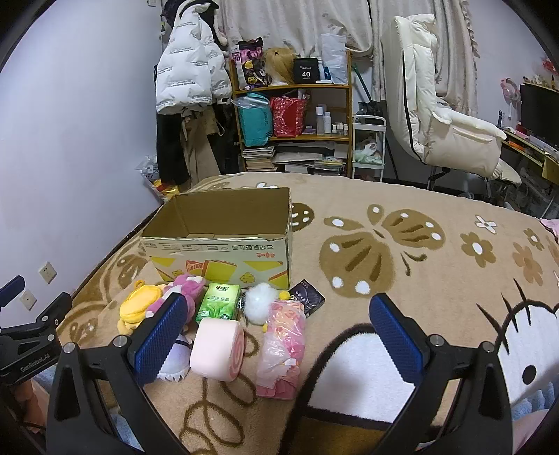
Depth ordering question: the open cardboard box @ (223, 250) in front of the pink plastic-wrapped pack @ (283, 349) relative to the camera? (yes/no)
No.
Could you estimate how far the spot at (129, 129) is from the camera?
Approx. 99.2 cm.
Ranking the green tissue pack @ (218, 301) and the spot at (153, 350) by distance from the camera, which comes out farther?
The green tissue pack @ (218, 301).
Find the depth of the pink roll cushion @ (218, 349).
Approx. 21.7 cm.
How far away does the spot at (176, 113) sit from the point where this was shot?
Approx. 100.3 cm.
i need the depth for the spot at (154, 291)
Approx. 29.9 cm.
